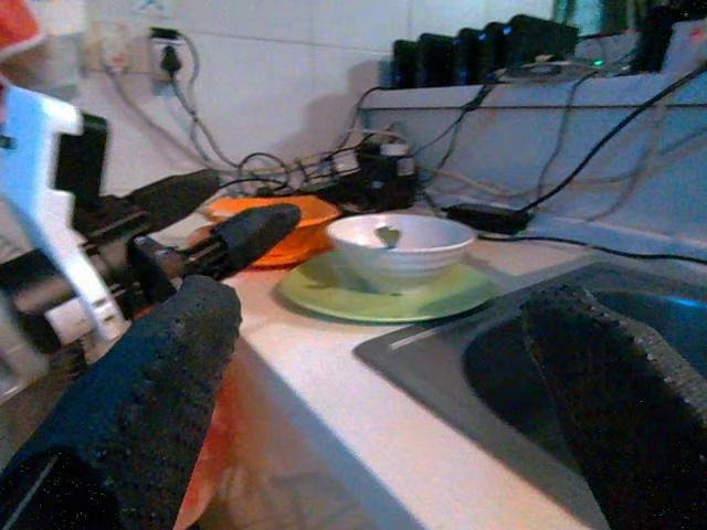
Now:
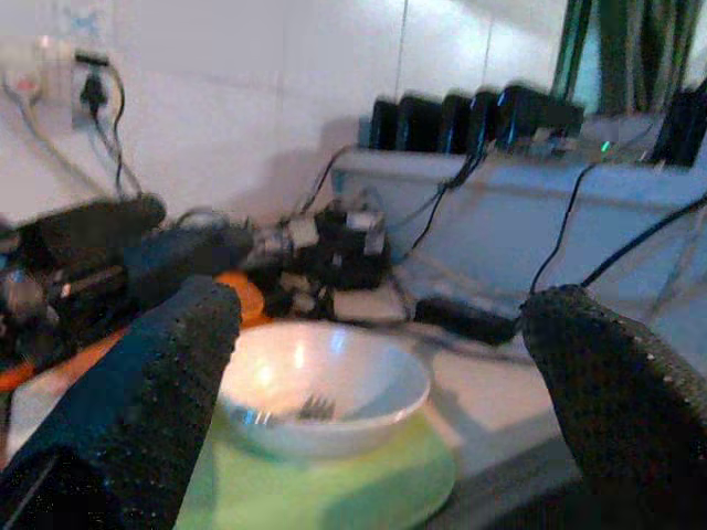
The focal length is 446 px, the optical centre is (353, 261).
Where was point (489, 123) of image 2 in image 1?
[497, 53]
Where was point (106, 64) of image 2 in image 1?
[178, 36]
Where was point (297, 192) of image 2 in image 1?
[333, 133]
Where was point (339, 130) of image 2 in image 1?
[364, 73]
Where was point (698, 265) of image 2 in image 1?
[662, 145]
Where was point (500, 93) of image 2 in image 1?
[507, 23]
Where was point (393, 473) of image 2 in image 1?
[453, 294]
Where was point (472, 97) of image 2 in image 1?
[481, 30]
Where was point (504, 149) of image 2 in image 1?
[511, 73]
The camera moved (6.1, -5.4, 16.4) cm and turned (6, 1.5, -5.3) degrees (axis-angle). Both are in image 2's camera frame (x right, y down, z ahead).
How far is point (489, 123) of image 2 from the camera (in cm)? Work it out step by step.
Same point in image 1: (497, 53)
Lens distortion: small
Without the rotation = (497, 53) rotated by (-6, -1.5, 5.3) degrees = (494, 122)
Disparity in x = 494 - 489 = 5 px, too small to triangulate
Depth ≈ 68.1 cm
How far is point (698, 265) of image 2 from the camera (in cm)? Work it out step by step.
Same point in image 1: (662, 145)
Lens distortion: small
Without the rotation = (662, 145) rotated by (-6, -1.5, 5.3) degrees = (647, 222)
Disparity in x = 647 - 698 = -51 px
Pixels from centre = 647 - 353 = 294 px
Depth = (focal length · move right - pixels from centre · move ahead) / disparity = (446 · 6.1 - 294 · 16.4) / (-51) = (2720.6 - 4821.6) / (-51) = -2101 / (-51) = 41.2 cm
